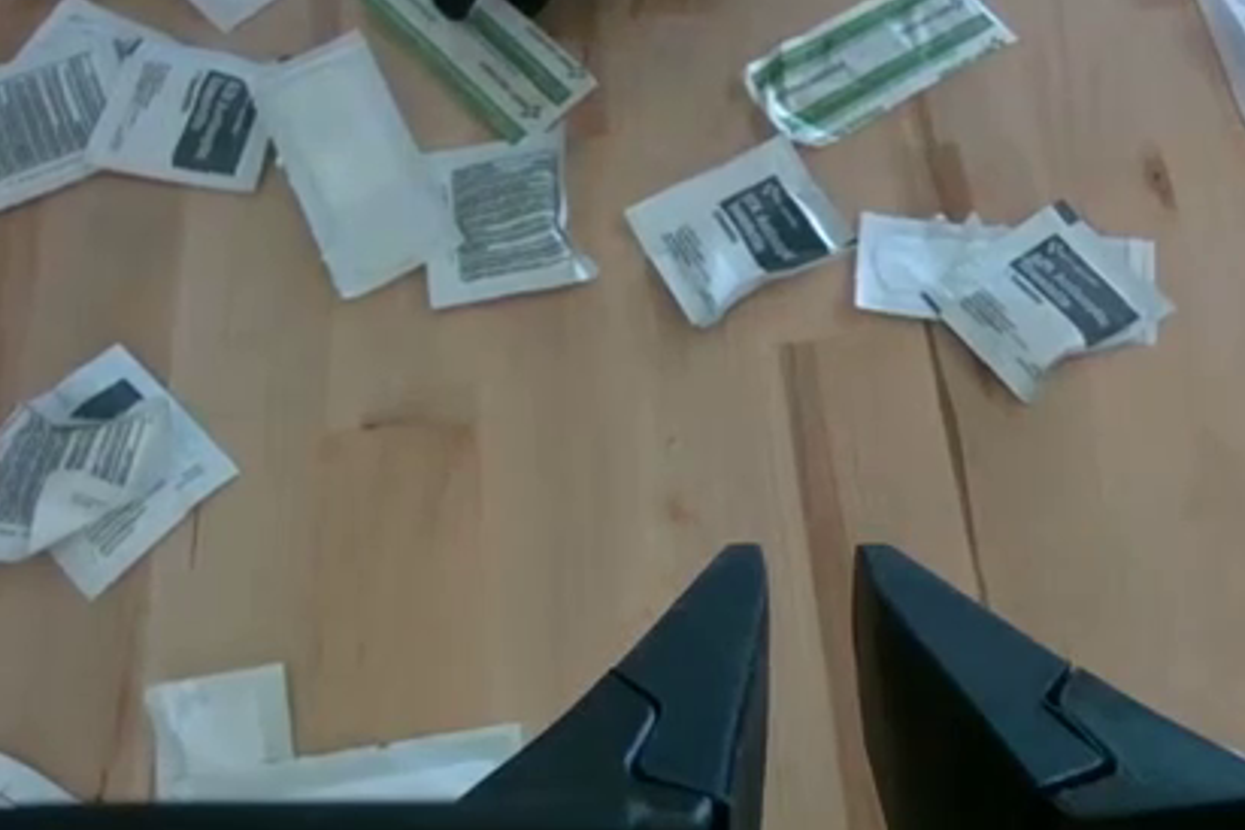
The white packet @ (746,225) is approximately 2.2 in in width.
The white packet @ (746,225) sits 11.9 in from the camera.
